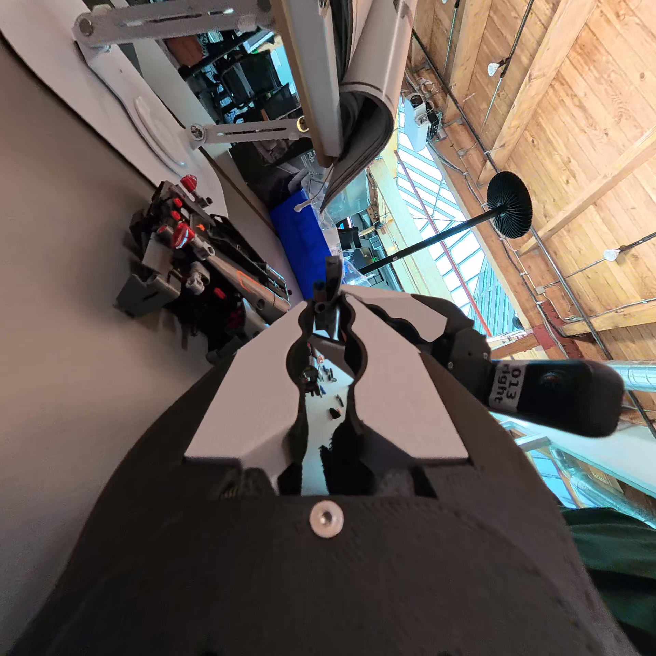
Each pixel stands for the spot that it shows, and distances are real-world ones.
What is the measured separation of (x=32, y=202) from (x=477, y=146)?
18.058ft

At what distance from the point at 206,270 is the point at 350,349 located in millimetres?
129

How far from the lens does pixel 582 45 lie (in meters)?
2.391

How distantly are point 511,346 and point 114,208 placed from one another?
455.6 cm

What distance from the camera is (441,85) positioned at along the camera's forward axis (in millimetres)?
4335

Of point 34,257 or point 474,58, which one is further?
point 474,58

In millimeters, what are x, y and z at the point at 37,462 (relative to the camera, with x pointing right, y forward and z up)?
(-104, 99, -48)

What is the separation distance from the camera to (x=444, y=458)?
6.3 cm

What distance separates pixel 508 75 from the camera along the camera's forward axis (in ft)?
10.598

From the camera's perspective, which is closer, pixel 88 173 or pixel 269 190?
pixel 88 173

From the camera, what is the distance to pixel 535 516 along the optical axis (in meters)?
0.053

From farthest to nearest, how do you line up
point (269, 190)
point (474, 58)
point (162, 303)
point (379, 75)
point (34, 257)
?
point (474, 58)
point (269, 190)
point (379, 75)
point (162, 303)
point (34, 257)

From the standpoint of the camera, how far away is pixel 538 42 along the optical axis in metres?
2.727

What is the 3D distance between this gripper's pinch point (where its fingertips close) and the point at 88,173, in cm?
17.6

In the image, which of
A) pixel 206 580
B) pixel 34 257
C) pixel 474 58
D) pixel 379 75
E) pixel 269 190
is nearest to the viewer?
pixel 206 580

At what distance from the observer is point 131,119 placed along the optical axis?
243mm

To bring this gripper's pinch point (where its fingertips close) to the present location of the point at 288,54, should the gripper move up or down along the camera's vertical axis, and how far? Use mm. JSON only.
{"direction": "up", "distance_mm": 188}

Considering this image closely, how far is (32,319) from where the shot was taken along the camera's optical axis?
0.115 m

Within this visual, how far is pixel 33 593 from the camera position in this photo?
3.39 inches

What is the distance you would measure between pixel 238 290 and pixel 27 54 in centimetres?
18.0

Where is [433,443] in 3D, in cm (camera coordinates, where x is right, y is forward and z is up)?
(2.5, 6.6, -2.8)

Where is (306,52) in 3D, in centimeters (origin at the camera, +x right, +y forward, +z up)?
(-1.6, 20.3, 20.4)

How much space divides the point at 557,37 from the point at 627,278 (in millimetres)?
2328

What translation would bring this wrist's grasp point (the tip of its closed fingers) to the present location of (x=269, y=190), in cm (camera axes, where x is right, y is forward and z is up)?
(-13.3, 46.8, 29.5)

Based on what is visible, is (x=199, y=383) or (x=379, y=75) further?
(x=379, y=75)

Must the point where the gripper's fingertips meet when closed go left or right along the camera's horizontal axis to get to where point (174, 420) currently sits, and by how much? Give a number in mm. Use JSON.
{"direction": "left", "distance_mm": 40}

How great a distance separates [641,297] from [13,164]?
167.41 inches
